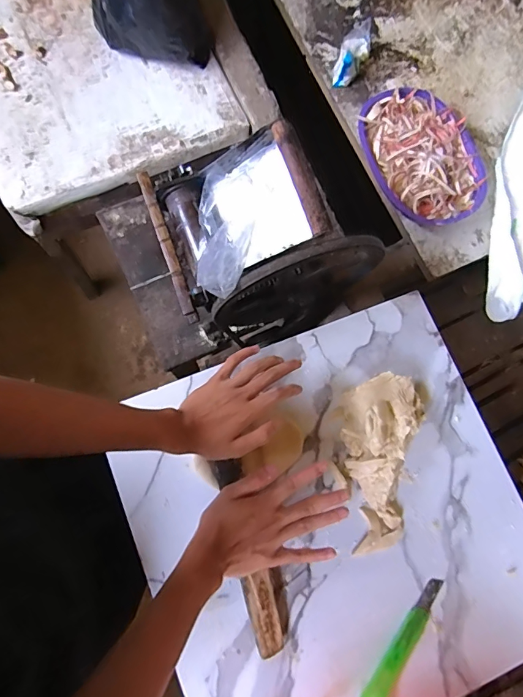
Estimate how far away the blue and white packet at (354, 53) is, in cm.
94.3
